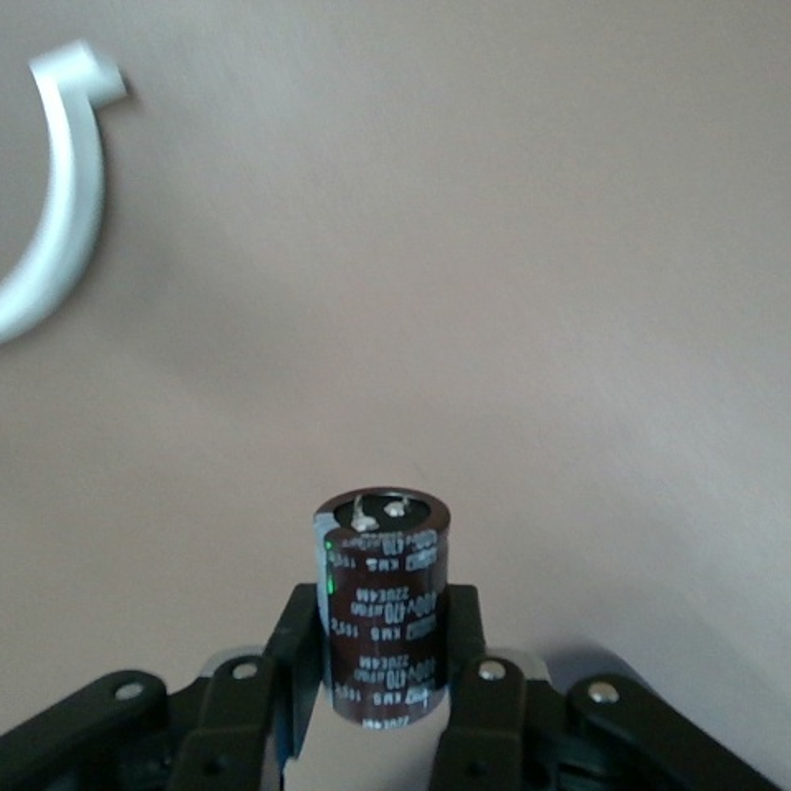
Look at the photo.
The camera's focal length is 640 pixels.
Do you know how wide the electrolytic capacitor is? Answer: 1.1 inches
So how long's the electrolytic capacitor? Answer: 2.1 inches
How far is the white curved clip from where the picture was taken? Answer: 10.3 inches
